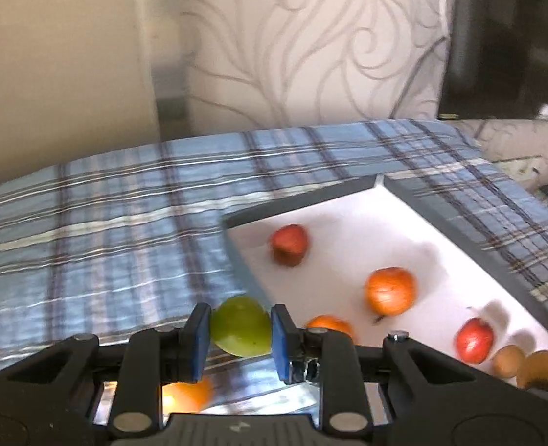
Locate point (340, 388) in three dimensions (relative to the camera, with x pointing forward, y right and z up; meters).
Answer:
(0.073, 0.015, -0.036)

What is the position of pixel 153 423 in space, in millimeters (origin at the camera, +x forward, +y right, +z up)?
(58, -22, -37)

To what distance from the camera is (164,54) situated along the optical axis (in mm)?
445

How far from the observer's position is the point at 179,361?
0.098 meters

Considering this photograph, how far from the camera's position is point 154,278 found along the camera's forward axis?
293 millimetres

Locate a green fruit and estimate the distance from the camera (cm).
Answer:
[240, 325], 13.7 cm

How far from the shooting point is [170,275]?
0.296m

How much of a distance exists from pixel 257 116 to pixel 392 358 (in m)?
0.575

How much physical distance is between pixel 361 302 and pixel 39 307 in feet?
0.872

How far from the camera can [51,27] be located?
37.0 cm

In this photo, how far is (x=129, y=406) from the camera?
0.205 feet

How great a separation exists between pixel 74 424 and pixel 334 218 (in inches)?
12.08

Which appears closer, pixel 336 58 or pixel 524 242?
pixel 524 242

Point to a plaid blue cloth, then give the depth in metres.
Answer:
[85, 234], 0.333 metres

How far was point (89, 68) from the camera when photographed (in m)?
0.425

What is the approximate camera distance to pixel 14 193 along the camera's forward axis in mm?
361

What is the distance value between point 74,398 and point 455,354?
0.252m

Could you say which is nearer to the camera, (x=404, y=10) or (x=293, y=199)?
(x=293, y=199)

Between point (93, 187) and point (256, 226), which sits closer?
point (256, 226)
